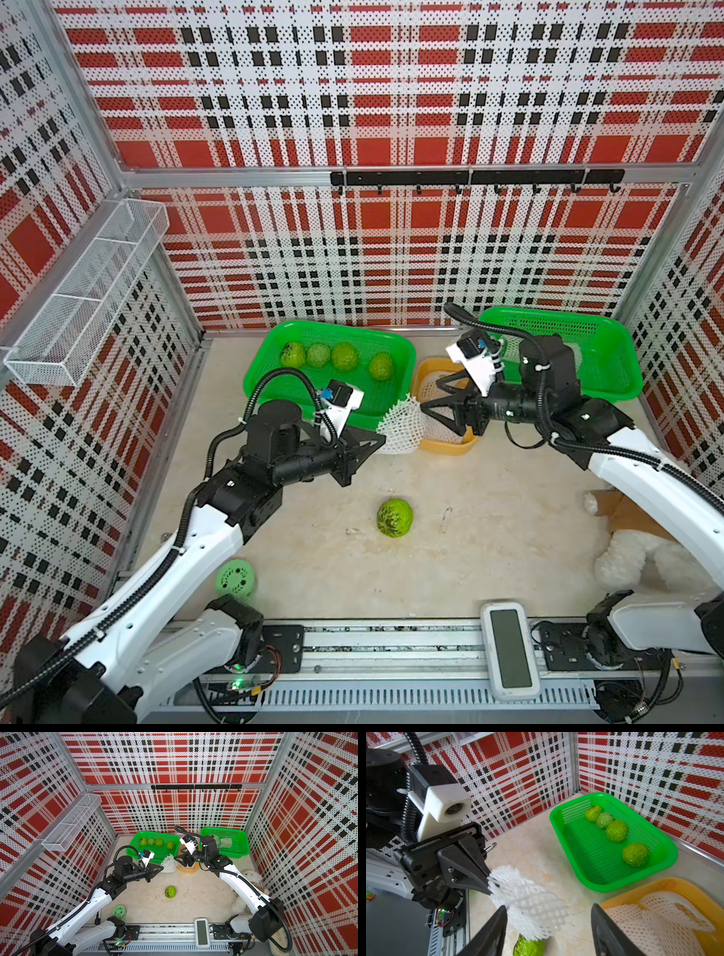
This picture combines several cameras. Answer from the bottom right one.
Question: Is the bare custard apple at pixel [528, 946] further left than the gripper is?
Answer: yep

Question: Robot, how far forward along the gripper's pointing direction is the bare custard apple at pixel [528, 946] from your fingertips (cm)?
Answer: 9.1 cm in the pointing direction.

